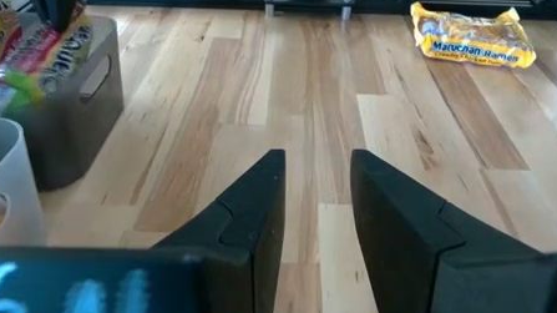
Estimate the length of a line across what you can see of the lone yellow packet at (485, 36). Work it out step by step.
Actual span ≈ 13.0 cm
Endpoints: (414, 31), (528, 39)
Span in pixels = √((528 - 414)² + (39 - 31)²) = 114 px
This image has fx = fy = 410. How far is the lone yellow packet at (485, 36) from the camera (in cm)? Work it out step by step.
Depth = focal length × actual span / span in pixels = 410 × 13.0 / 114 = 46.8 cm
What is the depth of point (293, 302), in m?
0.237
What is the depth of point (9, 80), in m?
0.263
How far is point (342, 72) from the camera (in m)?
0.449
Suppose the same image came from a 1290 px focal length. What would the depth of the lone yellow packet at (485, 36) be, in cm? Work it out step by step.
Depth = focal length × actual span / span in pixels = 1290 × 13.0 / 114 = 147.1 cm
